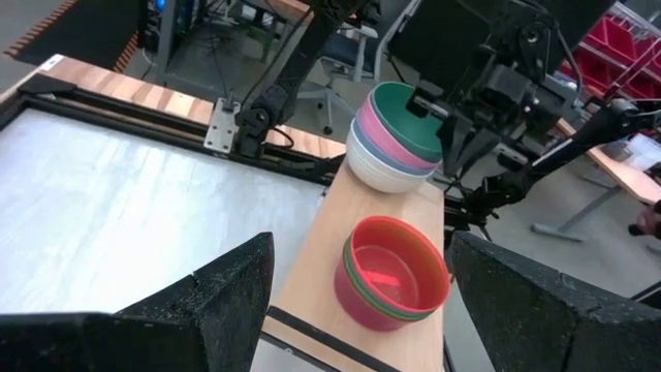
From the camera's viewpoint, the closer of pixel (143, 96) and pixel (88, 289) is pixel (88, 289).
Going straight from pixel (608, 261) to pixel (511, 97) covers 149.6 inches.
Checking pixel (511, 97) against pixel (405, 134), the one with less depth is pixel (511, 97).
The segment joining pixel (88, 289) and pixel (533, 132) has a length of 23.7 inches.
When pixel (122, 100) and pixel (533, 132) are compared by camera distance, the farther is pixel (122, 100).
